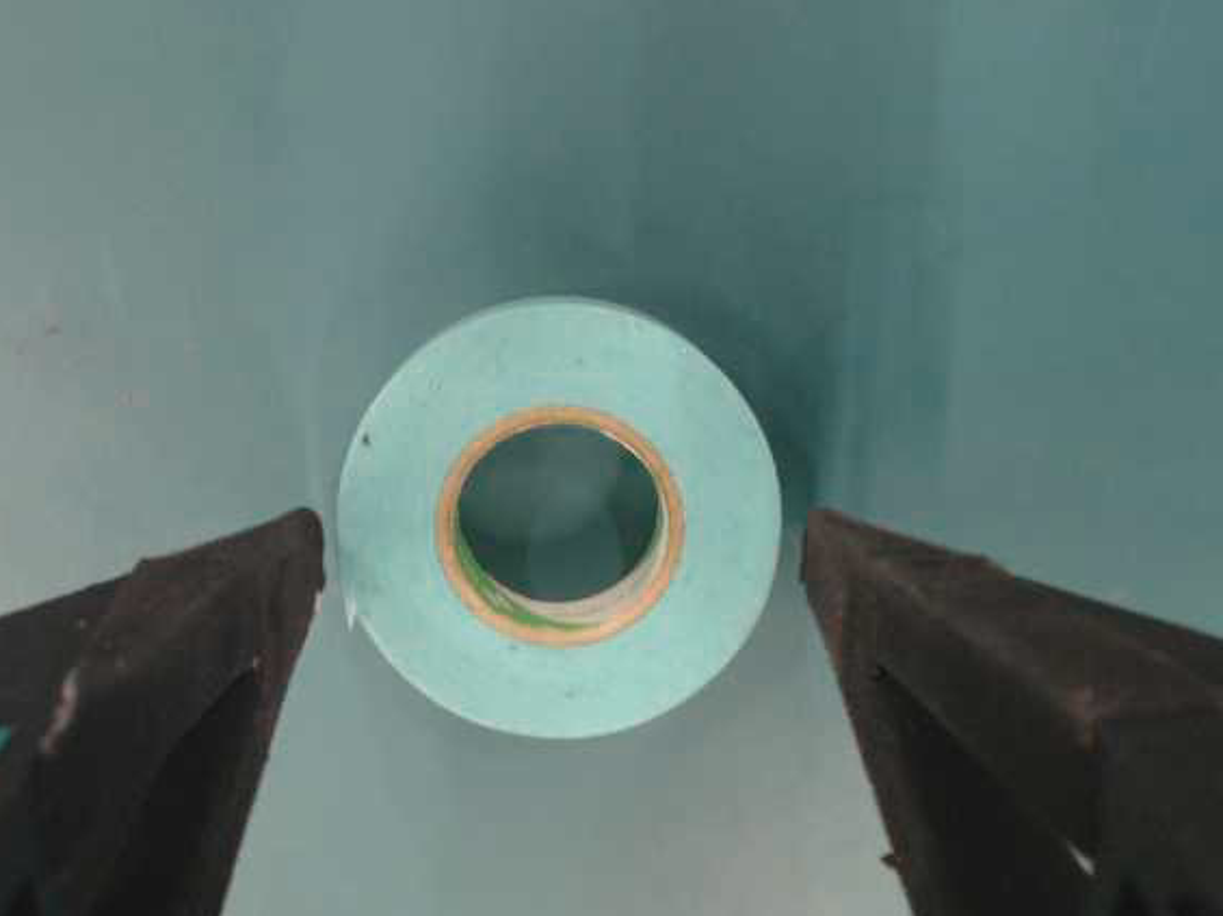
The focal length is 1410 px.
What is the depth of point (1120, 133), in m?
0.168
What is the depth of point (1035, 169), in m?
0.169
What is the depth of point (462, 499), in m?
0.180
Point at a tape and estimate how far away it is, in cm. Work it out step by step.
Position in the image: (527, 665)
Opposite edges: (391, 377), (727, 664)
Span in pixels = sqrt((727 - 391)^2 + (664 - 377)^2) = 442 px
Real span: about 5.3 cm
Depth = focal length * real span / span in pixels = 1410 * 5.3 / 442 = 16.9 cm
